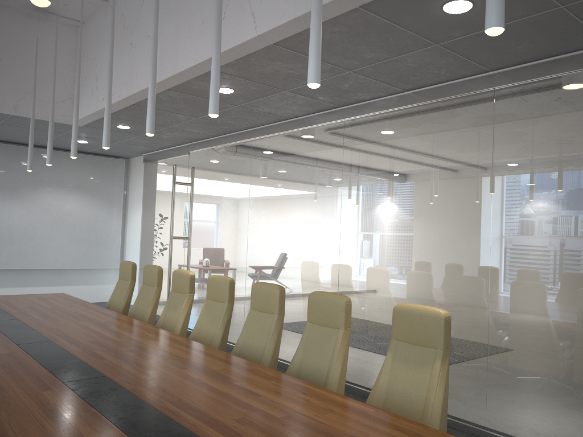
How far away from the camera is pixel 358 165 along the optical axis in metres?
6.17

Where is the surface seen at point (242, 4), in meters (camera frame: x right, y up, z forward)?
(-0.42, 1.86, 4.38)

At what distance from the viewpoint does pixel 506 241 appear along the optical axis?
4704 millimetres

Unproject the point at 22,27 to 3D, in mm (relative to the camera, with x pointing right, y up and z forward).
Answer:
(-3972, 2821, 7455)

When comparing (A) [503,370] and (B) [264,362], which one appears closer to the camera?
(B) [264,362]

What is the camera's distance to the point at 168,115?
23.7 feet

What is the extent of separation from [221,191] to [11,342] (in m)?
4.82

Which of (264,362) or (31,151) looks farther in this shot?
(31,151)

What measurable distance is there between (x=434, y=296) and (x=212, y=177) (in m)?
4.78

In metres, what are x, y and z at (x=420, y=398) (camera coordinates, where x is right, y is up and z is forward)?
(0.82, -1.15, 3.23)

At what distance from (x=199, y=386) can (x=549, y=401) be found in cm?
309

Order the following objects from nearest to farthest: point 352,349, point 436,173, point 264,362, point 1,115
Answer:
point 264,362 → point 436,173 → point 352,349 → point 1,115

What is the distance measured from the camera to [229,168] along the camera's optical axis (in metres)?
8.37

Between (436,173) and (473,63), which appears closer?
(473,63)

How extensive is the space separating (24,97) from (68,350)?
16.7 feet

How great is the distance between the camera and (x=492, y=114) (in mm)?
4875

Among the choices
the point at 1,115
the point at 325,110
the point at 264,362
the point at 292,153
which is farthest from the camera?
the point at 1,115

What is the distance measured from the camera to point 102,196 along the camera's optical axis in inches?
441

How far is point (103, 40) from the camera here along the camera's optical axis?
23.1ft

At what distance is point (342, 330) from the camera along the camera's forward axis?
382 cm

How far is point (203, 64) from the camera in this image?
16.3 feet

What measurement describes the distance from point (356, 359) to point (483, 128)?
9.82 ft

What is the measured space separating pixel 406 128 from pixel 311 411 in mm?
3768
